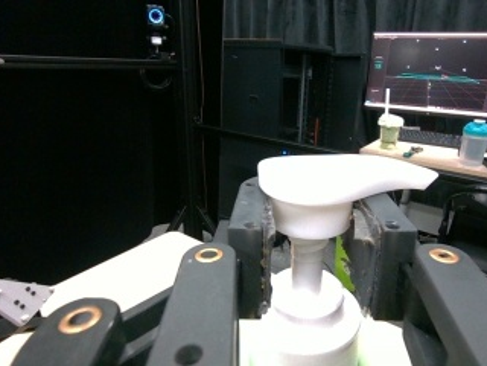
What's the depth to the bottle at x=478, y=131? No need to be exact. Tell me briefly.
1.12 m or so.
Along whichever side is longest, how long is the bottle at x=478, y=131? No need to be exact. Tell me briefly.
0.17 m or so.
